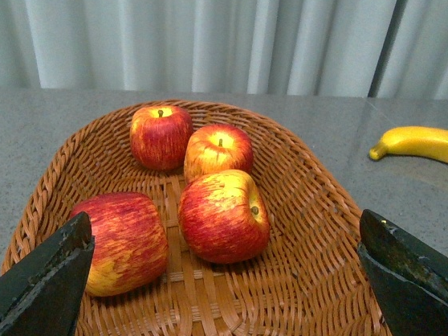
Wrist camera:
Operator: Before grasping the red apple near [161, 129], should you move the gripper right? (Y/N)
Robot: N
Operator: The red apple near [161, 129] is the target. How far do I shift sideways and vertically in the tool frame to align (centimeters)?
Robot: 3.7 centimeters to the left, then 7.3 centimeters down
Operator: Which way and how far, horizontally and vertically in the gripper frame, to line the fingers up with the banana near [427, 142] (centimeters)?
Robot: 30.1 centimeters to the right, then 13.2 centimeters down
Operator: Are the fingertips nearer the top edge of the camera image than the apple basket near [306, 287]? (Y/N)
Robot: Y
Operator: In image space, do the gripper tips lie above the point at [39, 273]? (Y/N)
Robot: Y
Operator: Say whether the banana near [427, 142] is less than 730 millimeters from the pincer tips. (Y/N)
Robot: Y
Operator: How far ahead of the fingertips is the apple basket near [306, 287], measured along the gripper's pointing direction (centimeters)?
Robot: 7.1 centimeters
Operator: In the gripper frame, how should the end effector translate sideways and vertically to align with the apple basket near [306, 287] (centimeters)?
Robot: 7.5 centimeters to the right, then 13.3 centimeters down
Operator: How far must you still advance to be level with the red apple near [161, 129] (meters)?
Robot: 0.206 meters
